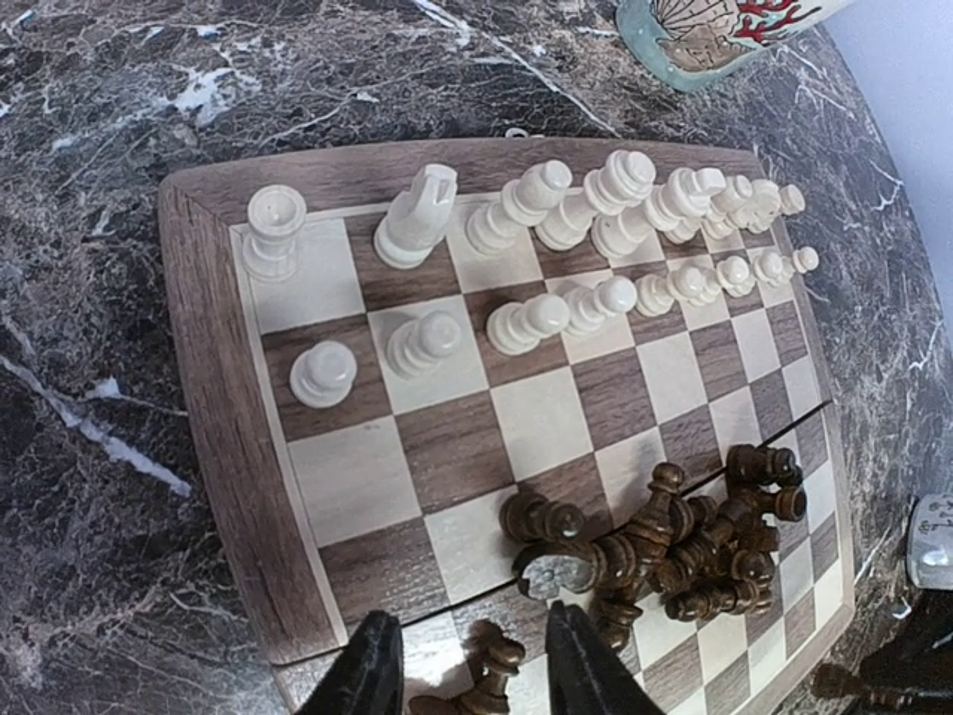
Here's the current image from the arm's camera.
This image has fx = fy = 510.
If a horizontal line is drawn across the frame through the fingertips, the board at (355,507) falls above it.
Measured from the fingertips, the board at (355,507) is 53 millimetres away.
